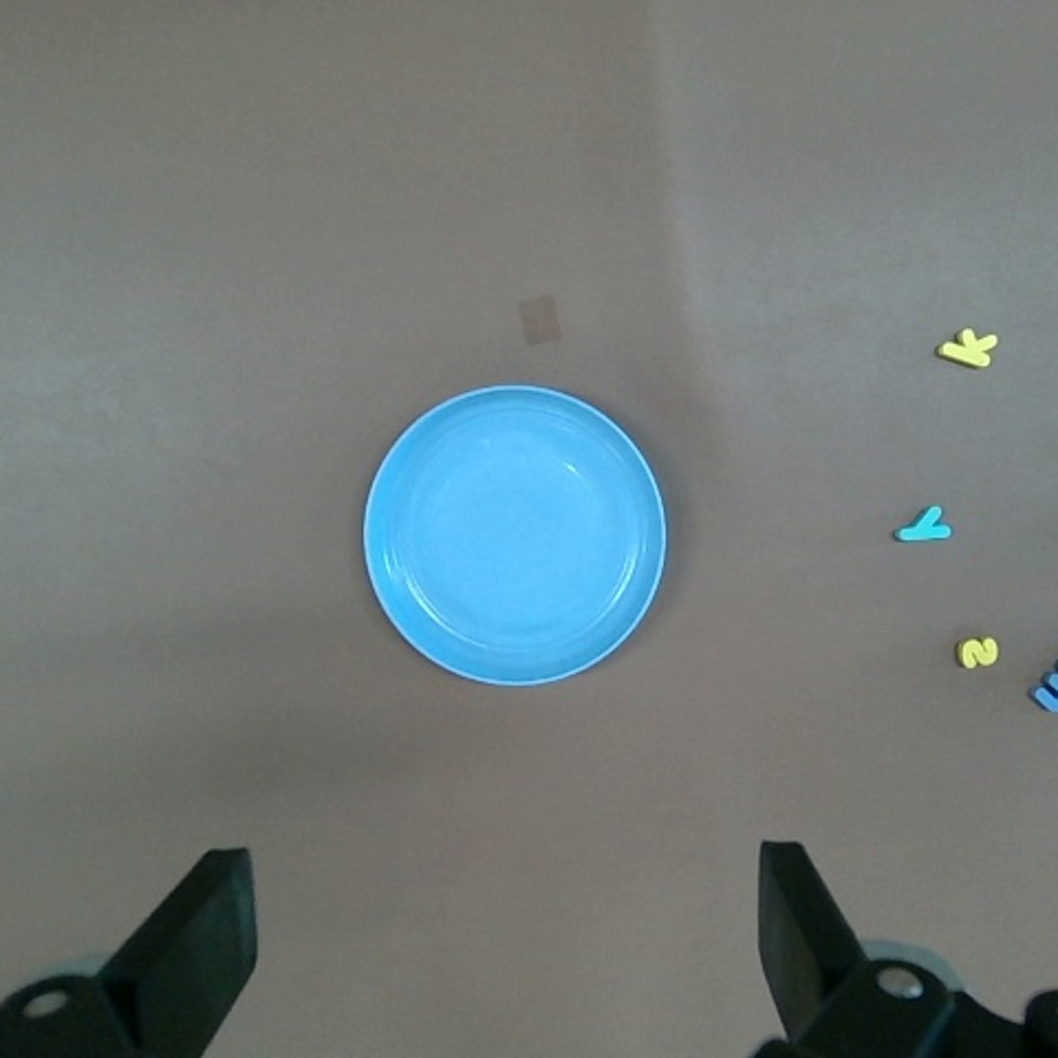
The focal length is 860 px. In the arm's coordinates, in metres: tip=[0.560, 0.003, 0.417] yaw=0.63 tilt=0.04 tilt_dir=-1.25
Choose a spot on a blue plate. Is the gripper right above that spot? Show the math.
Blue plate: at (516, 516)
Where the gripper would land: (556, 555)
Error right in the picture ≈ -0.026 m
Error up in the picture ≈ 0.027 m
Picture right, in the arm's axes = (cos(yaw), sin(yaw)) = (cos(0.63), sin(0.63)) = (0.808, 0.589)
Picture up, in the arm's axes = (-sin(yaw), cos(yaw)) = (-0.589, 0.808)
Move = error right · picture right + error up · picture up = -0.026 · (0.808, 0.589) + 0.027 · (-0.589, 0.808) = (-0.037, 0.007) m
New position = tip + move = (0.560, 0.003) + (-0.037, 0.007) = (0.523, 0.010) m
Distance to move = √((-0.037)² + 0.007²) = 0.038 m
Lined up (within 0.02 m)? 0.038 ≥ 0.02, so no
